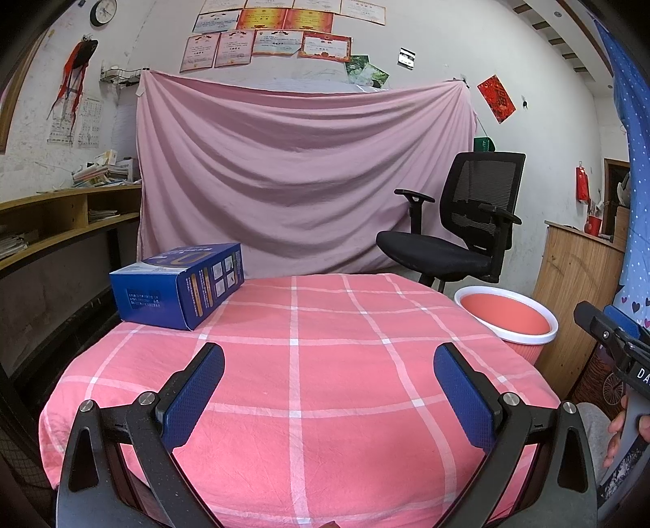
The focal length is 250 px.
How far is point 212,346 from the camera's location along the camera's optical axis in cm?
9.9

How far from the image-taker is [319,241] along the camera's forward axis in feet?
3.976

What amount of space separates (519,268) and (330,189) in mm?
1708

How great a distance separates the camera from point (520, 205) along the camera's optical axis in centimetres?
144.6

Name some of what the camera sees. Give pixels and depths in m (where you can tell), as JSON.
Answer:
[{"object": "wooden shelf", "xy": [61, 219]}, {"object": "salmon-red waste bin", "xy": [507, 321], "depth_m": 0.538}, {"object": "black mesh office chair", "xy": [458, 223]}, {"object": "counter", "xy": [325, 386], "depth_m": 0.211}, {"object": "blue carton", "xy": [179, 284], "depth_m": 0.248}, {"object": "pink sheet", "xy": [292, 171], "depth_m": 1.097}]

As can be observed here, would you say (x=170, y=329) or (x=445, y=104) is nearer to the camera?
(x=170, y=329)

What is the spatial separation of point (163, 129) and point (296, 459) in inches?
52.20

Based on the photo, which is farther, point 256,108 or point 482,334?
point 256,108

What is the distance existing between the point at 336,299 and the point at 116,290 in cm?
35.5

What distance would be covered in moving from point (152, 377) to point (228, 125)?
45.91 inches

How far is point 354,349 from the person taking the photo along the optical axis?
0.265 meters

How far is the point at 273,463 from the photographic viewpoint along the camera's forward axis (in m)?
0.129

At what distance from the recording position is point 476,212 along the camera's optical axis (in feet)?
3.209

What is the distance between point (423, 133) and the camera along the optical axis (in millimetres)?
1144

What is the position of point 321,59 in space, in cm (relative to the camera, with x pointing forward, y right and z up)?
(96.5, -2.8, 114.3)

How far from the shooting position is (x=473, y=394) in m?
0.068

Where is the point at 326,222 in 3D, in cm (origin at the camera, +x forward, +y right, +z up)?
(120.4, 0.2, 24.9)

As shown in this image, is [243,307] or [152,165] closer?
[243,307]
